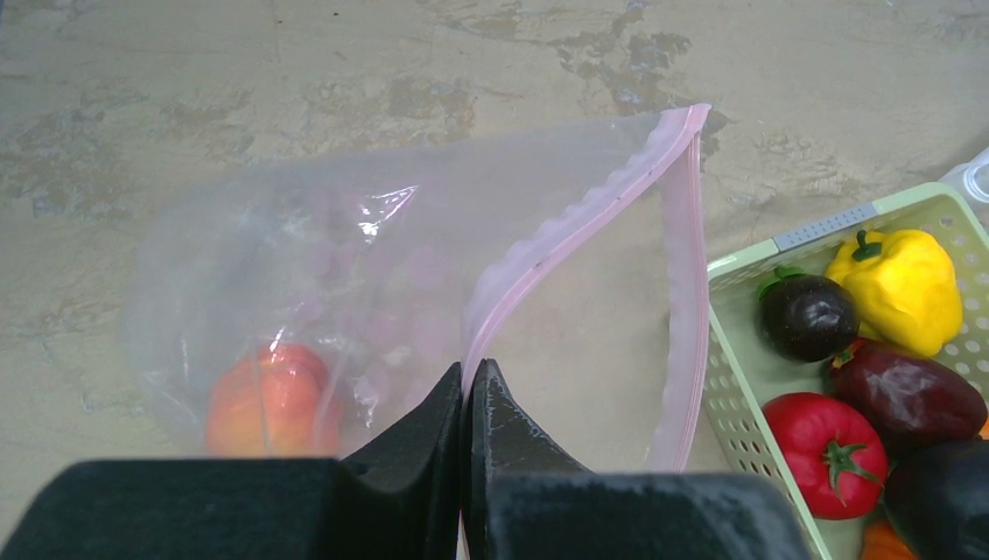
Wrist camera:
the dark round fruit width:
6.5 centimeters
